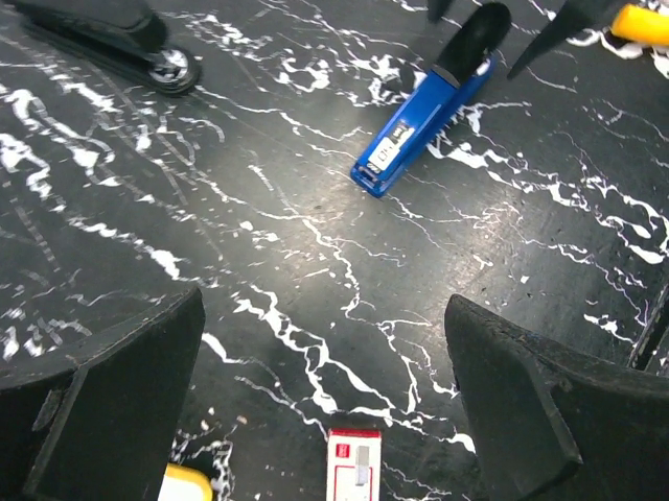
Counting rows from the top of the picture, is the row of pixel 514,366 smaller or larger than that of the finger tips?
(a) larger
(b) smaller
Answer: (a)
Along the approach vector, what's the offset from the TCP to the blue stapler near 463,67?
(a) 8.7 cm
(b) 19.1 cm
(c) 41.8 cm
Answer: (b)
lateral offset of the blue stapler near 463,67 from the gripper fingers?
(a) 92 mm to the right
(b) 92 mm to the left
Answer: (a)
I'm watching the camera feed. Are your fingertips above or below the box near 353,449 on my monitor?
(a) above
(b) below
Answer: (a)
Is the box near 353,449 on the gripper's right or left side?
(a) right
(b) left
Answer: (a)
